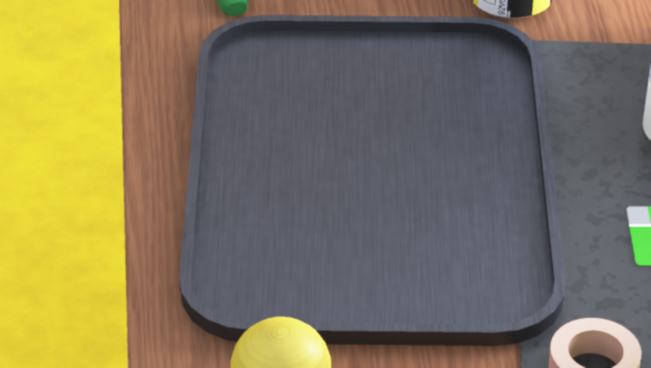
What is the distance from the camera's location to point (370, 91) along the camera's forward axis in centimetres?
141.6

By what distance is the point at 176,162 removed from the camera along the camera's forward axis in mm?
1367

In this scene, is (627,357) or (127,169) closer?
(627,357)

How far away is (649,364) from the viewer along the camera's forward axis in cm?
123.1

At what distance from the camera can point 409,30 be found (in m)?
1.465

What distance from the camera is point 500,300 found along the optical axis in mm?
1266

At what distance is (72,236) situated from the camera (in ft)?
7.203

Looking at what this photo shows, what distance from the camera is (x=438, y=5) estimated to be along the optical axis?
1.498 metres

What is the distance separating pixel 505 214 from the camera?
1324 millimetres

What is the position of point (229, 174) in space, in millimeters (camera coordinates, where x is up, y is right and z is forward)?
(6, -62, 1351)

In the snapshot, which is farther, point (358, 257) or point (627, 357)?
point (358, 257)

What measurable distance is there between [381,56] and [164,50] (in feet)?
0.492

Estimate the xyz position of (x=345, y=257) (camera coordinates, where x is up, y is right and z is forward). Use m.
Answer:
(-0.045, 0.012, 1.293)

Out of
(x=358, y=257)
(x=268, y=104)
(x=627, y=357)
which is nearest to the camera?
(x=627, y=357)

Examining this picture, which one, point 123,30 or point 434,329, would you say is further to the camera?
point 123,30

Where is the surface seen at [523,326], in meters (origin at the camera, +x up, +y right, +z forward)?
(-0.083, 0.116, 1.238)

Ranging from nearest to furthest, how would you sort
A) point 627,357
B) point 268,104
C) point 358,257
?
point 627,357, point 358,257, point 268,104

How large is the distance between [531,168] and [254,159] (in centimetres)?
17.8

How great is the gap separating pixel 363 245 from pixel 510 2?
0.845 feet

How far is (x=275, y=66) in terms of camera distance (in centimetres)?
143.6

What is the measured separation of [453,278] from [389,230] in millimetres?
57

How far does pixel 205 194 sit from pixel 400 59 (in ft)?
0.620

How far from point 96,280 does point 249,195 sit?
0.837 m
